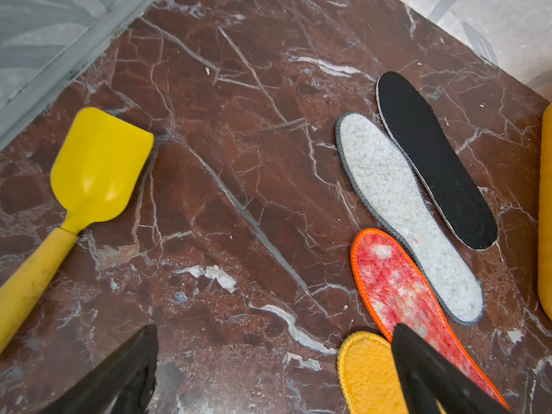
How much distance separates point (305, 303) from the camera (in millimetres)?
226

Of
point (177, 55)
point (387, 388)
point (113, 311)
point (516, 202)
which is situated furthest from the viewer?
point (516, 202)

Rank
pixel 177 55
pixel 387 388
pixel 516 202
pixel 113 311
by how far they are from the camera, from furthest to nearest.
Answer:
1. pixel 516 202
2. pixel 177 55
3. pixel 387 388
4. pixel 113 311

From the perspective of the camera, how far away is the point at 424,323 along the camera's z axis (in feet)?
0.785

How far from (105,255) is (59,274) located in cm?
3.4

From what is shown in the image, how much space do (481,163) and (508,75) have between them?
18.1cm

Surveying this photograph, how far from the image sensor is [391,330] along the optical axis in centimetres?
22.9

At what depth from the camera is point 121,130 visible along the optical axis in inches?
8.05

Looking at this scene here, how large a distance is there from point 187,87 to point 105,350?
243 mm

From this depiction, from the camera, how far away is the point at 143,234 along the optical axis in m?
0.211

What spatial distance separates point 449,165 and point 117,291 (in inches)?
15.23

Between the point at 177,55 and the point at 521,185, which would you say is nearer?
the point at 177,55

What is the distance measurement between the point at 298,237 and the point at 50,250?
20.7 centimetres

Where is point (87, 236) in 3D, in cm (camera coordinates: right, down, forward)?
(-16.4, 2.4, 20.1)

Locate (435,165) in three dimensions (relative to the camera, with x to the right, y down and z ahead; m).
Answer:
(0.201, -0.049, 0.292)

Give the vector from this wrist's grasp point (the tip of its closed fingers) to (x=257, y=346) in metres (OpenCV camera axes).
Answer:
(-0.016, 0.067, 0.113)

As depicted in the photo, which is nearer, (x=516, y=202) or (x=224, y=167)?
(x=224, y=167)

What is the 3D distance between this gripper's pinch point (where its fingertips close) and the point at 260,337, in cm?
13.1

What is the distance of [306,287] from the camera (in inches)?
9.08

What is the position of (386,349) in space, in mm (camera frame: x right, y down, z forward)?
(107, 129, 226)

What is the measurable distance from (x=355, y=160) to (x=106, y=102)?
0.885 ft

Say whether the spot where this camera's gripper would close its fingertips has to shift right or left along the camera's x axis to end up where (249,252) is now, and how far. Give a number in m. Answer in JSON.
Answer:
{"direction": "left", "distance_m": 0.025}

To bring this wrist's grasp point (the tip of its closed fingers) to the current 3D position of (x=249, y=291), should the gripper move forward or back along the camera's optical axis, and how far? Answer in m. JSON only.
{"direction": "forward", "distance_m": 0.123}

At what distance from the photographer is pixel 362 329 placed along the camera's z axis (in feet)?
0.766

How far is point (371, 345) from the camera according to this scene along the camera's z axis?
22.3cm

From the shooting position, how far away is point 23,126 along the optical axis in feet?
0.695

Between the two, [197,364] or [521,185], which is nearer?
[197,364]
